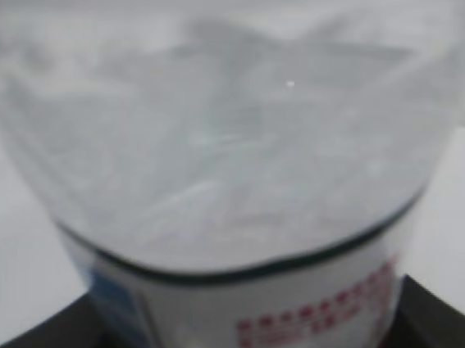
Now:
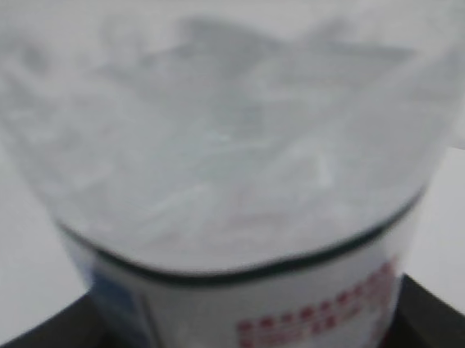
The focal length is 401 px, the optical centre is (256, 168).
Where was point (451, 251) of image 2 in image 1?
out of view
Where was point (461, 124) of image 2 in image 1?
out of view
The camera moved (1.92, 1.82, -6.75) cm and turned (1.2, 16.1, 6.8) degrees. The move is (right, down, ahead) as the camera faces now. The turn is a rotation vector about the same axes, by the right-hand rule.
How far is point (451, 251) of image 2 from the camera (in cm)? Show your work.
Same point in image 1: out of view, so can't triangulate
Depth by eye ~ 30.6 cm
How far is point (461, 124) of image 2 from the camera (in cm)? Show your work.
Same point in image 1: out of view, so can't triangulate
Depth by eye ~ 42.7 cm
